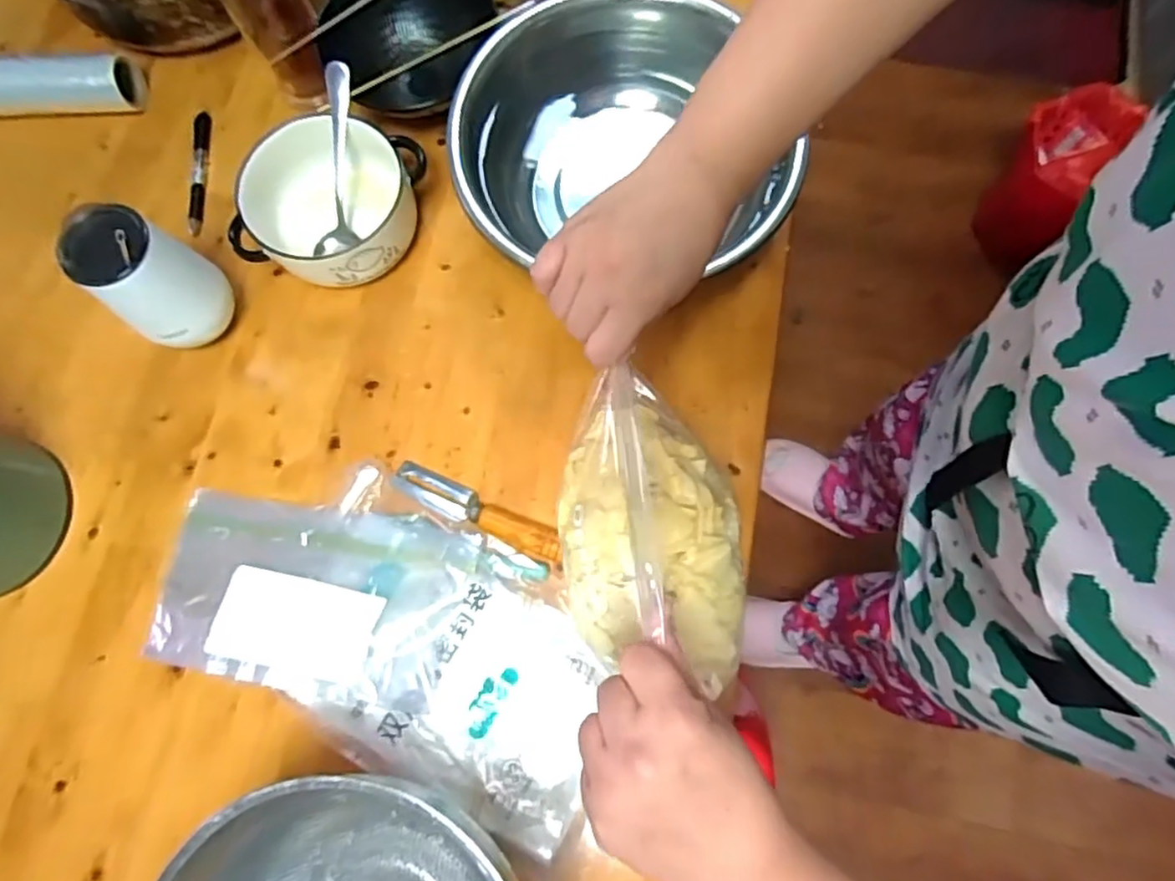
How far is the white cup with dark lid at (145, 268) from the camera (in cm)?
56.7
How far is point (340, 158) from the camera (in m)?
0.603
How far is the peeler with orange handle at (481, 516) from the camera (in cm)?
57.2
